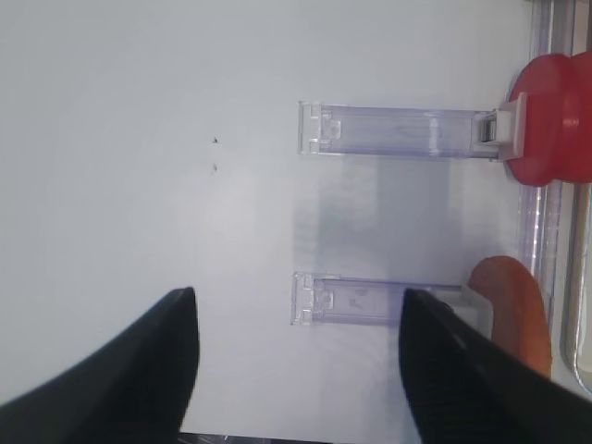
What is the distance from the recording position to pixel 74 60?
1.126ft

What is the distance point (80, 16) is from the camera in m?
0.341

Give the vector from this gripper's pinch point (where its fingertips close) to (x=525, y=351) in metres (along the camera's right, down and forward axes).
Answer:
(0.121, 0.052, 0.123)

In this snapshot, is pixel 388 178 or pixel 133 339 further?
pixel 388 178

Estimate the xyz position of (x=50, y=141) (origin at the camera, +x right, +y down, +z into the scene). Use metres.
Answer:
(-0.187, -0.045, 0.347)

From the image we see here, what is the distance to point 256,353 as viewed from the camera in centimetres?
35.0

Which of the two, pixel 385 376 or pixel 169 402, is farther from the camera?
pixel 385 376

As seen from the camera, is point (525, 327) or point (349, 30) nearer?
point (525, 327)

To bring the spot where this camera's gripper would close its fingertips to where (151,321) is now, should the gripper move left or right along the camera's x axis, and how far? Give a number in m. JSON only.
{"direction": "left", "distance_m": 0.032}

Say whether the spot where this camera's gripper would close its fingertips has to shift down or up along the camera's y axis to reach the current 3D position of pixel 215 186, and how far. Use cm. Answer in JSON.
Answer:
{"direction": "up", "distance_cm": 3.9}

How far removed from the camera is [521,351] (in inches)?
9.68

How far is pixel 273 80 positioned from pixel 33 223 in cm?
21.4

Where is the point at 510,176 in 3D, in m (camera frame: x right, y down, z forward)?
(0.157, -0.019, 0.337)

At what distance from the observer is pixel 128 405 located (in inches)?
2.93

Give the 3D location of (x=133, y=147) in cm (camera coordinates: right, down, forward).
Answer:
(-12.4, -4.1, 34.5)

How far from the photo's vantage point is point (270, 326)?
349mm

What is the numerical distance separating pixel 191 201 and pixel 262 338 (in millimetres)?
119

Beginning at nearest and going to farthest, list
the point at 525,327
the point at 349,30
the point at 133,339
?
the point at 133,339
the point at 525,327
the point at 349,30

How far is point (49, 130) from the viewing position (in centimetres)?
34.7

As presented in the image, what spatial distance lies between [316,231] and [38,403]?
0.923 ft

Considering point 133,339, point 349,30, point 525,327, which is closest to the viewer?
point 133,339

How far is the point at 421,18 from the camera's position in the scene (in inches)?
13.08

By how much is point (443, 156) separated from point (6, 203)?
1.096 ft

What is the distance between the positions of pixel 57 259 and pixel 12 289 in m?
0.044

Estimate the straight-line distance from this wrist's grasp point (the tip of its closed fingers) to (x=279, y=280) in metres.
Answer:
0.228

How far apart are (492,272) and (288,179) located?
0.154 metres

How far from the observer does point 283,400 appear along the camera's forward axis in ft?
1.153
